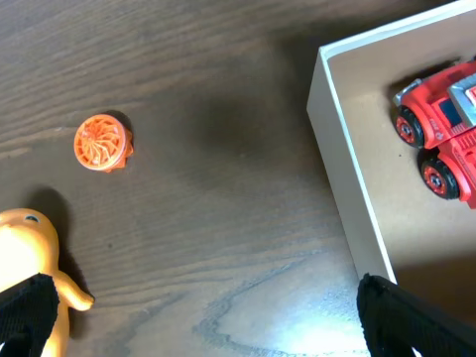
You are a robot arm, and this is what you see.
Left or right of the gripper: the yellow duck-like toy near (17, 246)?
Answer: left
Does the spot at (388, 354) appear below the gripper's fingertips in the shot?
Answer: yes
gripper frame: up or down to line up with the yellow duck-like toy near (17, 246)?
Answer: down
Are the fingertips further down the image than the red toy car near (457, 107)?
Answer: yes
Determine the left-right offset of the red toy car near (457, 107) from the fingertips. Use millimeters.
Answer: right: 152
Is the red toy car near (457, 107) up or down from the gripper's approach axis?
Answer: up
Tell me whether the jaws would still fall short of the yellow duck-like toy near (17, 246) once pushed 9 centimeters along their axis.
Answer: yes
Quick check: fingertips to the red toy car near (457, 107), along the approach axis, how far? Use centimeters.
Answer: 12
